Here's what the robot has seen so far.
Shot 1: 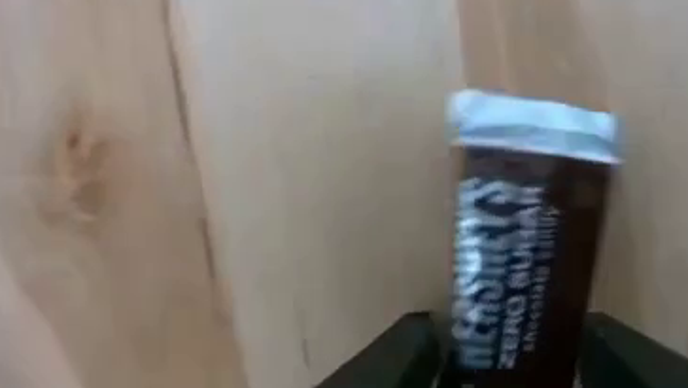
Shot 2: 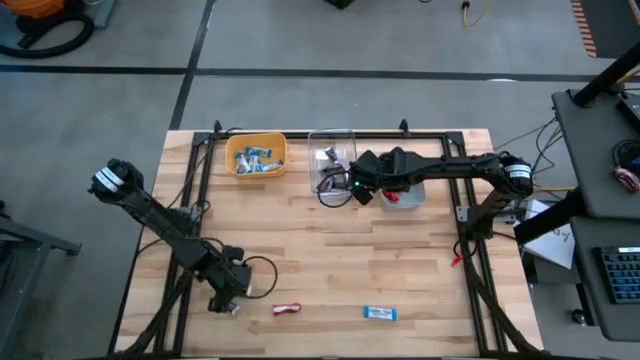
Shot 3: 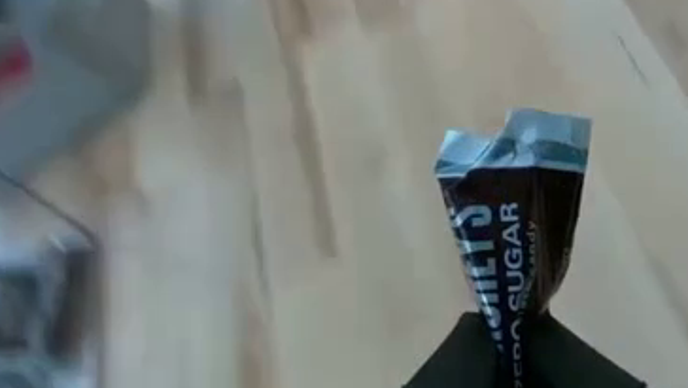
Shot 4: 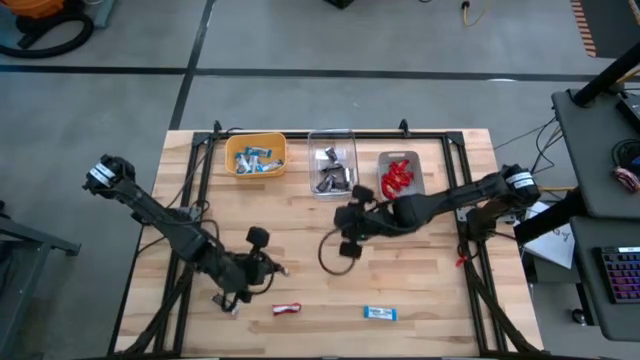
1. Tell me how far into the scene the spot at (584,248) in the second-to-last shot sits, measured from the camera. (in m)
0.239
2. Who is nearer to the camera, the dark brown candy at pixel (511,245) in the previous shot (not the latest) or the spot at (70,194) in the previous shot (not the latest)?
dark brown candy at pixel (511,245) in the previous shot (not the latest)
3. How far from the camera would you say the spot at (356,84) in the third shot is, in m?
0.355
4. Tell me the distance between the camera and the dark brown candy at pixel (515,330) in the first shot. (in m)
0.085
